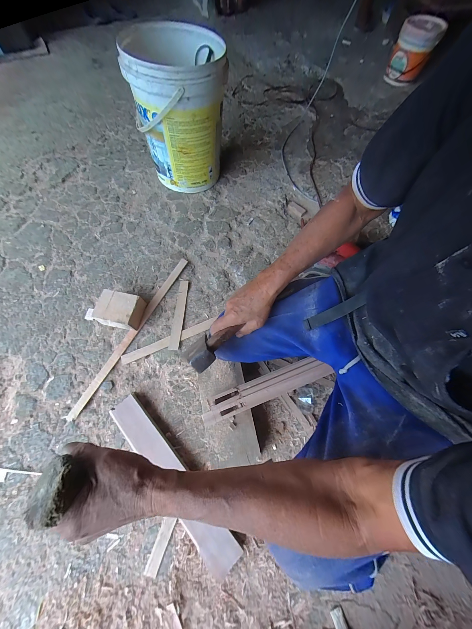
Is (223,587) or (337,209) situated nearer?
(337,209)

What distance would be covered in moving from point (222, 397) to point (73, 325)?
1.706 feet

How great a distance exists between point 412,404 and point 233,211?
0.81m

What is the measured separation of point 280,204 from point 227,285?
1.430 feet

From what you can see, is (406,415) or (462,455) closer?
(462,455)

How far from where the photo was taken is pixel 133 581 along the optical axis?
45.5cm

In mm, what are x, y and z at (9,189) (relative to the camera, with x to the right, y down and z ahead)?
(-875, -483, 842)

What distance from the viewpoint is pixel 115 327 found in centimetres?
66.1

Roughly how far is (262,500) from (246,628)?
0.46 metres

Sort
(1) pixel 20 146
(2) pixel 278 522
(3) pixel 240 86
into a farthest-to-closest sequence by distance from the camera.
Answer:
1. (3) pixel 240 86
2. (1) pixel 20 146
3. (2) pixel 278 522

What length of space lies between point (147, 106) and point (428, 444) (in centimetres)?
100.0

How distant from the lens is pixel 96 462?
0.800ft

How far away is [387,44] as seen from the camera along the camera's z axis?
1.38 metres

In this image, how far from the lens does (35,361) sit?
623mm

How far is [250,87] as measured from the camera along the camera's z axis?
1.21 m

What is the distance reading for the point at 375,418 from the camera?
34.4 centimetres

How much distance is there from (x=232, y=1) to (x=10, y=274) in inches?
94.38

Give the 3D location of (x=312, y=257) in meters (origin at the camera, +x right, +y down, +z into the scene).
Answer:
(0.137, -0.103, 0.393)

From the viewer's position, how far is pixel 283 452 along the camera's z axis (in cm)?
55.1

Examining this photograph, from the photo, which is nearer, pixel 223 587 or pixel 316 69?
pixel 223 587

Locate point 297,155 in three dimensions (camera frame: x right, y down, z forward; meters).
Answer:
(0.276, -0.716, 0.978)

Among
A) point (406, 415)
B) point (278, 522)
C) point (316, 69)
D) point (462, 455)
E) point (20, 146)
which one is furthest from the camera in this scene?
point (316, 69)

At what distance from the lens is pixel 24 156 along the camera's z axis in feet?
2.95
